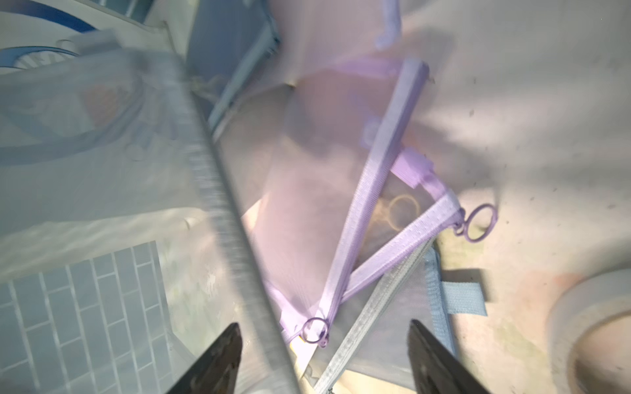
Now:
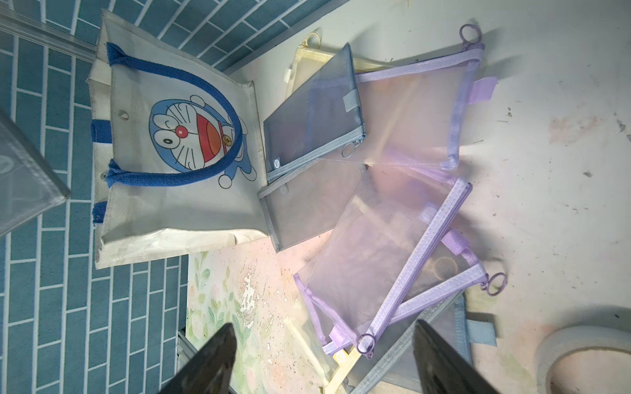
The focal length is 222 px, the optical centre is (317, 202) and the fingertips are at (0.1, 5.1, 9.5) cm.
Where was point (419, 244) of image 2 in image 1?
[362, 182]
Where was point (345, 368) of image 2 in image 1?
[305, 358]
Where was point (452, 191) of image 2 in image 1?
[398, 86]
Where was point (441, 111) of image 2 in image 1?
out of view
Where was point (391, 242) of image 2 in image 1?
[329, 189]
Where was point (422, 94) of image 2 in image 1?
out of view
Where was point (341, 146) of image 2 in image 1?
[255, 67]
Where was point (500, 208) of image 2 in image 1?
[479, 100]
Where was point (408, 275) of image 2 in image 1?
[353, 231]
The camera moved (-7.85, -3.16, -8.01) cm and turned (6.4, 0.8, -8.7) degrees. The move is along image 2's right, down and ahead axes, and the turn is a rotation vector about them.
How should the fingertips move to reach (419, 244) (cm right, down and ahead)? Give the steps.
In image 1: (362, 182)
Lens distortion: small
With the camera's turn undone = (362, 182) rotated by (-6.4, -0.8, 8.7) degrees = (359, 214)
Shift in x = 359 - 419 = -60 px
Pixels from centre = 359 - 317 = 42 px
Depth = (focal length * move right - pixels from centre * move ahead) / shift = (222 * (-7.85) - 42 * (-8.01)) / (-60) = (-1742.7 - (-336.42)) / (-60) = -1406.28 / (-60) = 23.4 cm
Right of the camera: about 10.7 cm
Down from the camera: about 4.0 cm
Offset = (right, down, depth) - fingertips = (10.7, 4.0, 23.4) - (0.1, 5.1, 9.5) = (10.6, -1.1, 13.9) cm
Between the fingers? no
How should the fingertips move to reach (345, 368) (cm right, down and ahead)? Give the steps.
In image 1: (305, 358)
Lens distortion: small
With the camera's turn undone = (305, 358) rotated by (-6.4, -0.8, 8.7) degrees = (273, 394)
Shift in x = 273 - 345 = -72 px
Pixels from centre = 273 - 317 = -44 px
Depth = (focal length * move right - pixels from centre * move ahead) / shift = (222 * (-7.85) - (-44) * (-8.01)) / (-72) = (-1742.7 - 352.44) / (-72) = -2095.14 / (-72) = 29.1 cm
Right of the camera: about 3.6 cm
Down from the camera: about 20.3 cm
Offset = (right, down, depth) - fingertips = (3.6, 20.3, 29.1) - (0.1, 5.1, 9.5) = (3.5, 15.2, 19.6) cm
Between the fingers? no
